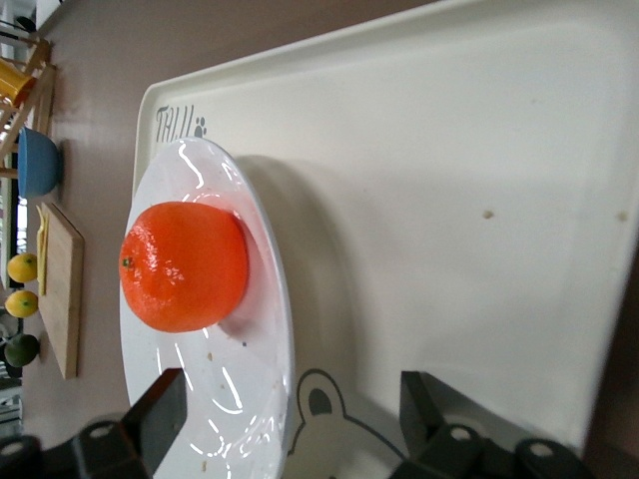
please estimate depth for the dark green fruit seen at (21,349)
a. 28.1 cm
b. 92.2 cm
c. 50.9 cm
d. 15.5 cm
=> b.
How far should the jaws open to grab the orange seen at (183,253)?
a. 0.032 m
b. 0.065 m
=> b.
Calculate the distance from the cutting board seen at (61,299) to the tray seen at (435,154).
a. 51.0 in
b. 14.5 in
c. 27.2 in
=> c.
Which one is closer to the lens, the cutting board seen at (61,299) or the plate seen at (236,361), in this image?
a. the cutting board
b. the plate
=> b.
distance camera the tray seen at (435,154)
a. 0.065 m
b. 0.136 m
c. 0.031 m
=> b.
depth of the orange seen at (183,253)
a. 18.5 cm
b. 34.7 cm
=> a.
